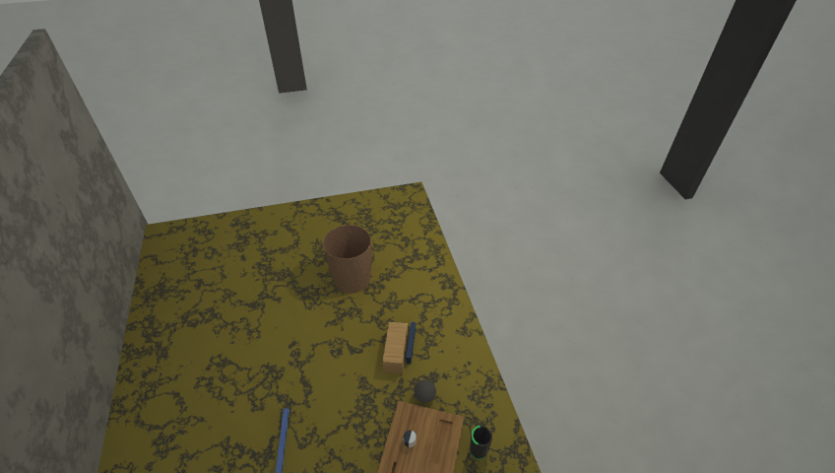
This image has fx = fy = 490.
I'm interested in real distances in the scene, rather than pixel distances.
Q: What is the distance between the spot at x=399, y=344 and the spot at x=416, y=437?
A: 17.6 centimeters
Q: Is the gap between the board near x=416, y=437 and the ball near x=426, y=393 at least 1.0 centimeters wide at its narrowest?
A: Nope
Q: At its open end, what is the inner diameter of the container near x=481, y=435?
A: 2.8 centimeters
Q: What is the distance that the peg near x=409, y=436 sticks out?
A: 1.9 centimeters
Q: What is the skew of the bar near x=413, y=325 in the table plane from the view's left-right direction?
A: 84 deg
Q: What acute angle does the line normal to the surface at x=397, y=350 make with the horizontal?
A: 90 deg
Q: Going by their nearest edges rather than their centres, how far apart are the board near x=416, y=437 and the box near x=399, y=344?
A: 5.9 centimeters
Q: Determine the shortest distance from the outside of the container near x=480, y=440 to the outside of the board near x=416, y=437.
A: 1.9 centimeters
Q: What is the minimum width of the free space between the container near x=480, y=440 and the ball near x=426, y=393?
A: 9.6 centimeters
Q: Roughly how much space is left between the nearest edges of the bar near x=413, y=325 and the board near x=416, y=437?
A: 8.1 centimeters
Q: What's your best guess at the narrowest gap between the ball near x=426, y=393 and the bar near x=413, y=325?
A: 5.1 centimeters
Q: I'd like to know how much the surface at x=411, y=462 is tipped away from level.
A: 0 deg
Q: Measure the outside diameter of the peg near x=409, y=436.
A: 2.2 centimeters
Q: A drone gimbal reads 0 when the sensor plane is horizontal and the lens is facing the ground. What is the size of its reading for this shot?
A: 45 deg
